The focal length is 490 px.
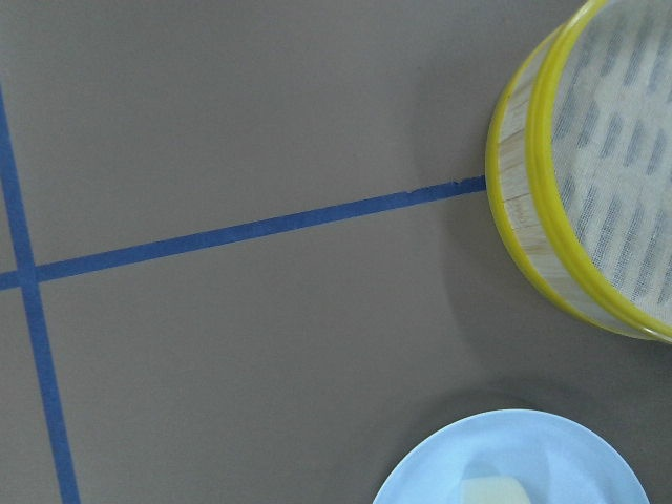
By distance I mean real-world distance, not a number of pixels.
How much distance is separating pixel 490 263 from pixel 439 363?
0.072 meters

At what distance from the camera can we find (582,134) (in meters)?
0.292

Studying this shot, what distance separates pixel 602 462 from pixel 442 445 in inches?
3.90

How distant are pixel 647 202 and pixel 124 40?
0.332 meters

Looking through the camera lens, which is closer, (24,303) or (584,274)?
(584,274)

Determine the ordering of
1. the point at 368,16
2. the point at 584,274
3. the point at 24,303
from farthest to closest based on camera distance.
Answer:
the point at 368,16
the point at 24,303
the point at 584,274

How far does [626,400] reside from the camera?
317 mm

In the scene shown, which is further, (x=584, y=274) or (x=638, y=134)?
(x=638, y=134)

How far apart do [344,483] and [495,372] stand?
0.117 m

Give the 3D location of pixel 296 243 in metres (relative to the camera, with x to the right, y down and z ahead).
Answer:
(-0.024, -0.007, 0.301)

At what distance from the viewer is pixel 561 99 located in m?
0.291

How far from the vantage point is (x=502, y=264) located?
313mm

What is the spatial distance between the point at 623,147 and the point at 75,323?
34.5cm

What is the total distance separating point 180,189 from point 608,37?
276 mm

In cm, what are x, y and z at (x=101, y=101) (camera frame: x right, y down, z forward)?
(-14.1, -9.2, 29.3)

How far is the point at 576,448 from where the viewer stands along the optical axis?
0.300m

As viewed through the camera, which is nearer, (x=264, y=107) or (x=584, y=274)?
(x=584, y=274)

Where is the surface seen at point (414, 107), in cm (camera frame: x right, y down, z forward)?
(5.0, -9.3, 31.0)

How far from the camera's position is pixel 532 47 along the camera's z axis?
318mm

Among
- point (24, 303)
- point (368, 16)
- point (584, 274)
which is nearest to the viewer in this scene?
point (584, 274)

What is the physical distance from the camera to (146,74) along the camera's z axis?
29.6cm

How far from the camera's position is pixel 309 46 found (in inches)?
12.02

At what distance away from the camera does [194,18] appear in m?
0.300
